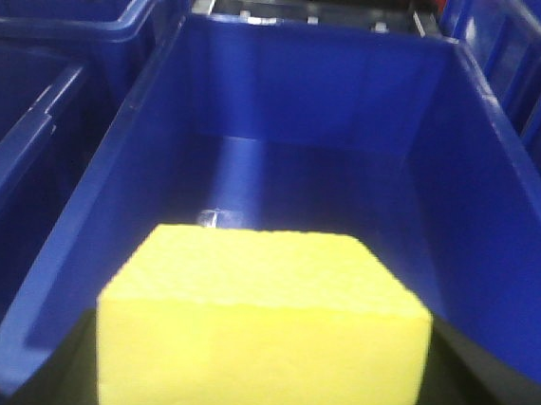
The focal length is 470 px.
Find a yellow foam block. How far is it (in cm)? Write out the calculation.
Location: (248, 341)
Edges: (98, 340), (427, 340)
Size in pixels = 427 − 98 = 329 px
Actual size ≈ 5.7 cm
Distance = focal length × actual size / size in pixels = 470 × 5.7 / 329 = 8.1 cm
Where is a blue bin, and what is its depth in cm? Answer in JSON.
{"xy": [294, 125], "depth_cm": 64.1}
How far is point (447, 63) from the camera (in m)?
0.572
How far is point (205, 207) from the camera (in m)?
0.557
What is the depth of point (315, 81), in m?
0.599
